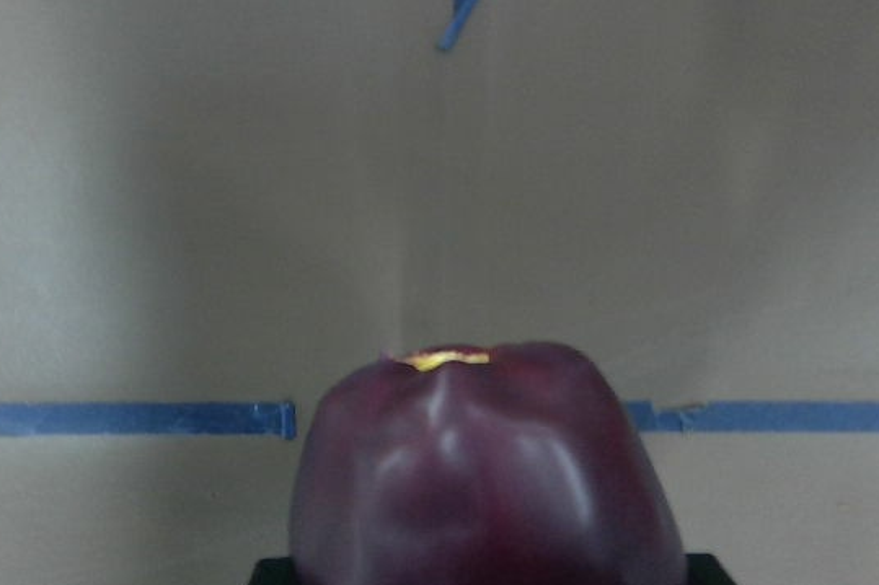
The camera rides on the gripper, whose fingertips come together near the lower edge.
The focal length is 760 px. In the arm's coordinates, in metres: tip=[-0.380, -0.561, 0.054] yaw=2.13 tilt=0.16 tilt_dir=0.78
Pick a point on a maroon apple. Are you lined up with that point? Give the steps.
Maroon apple: at (486, 541)
Going straight down, the gripper lands at: (482, 583)
Offset right in the image: about -0.002 m
Offset up in the image: about 0.026 m
Image right, in the arm's axes = (cos(yaw), sin(yaw)) = (cos(2.13), sin(2.13)) = (-0.531, 0.848)
Image up, in the arm's axes = (-sin(yaw), cos(yaw)) = (-0.848, -0.531)
Move = offset right * image right + offset up * image up = -0.002 * (-0.531, 0.848) + 0.026 * (-0.848, -0.531) = (-0.021, -0.016) m
Goal = tip + move = (-0.380, -0.561) + (-0.021, -0.016) = (-0.401, -0.577) m
Length of the move = sqrt((-0.021)^2 + (-0.016)^2) = 0.026 m
Lined up (within 0.02 m)? 0.026 >= 0.02, so no
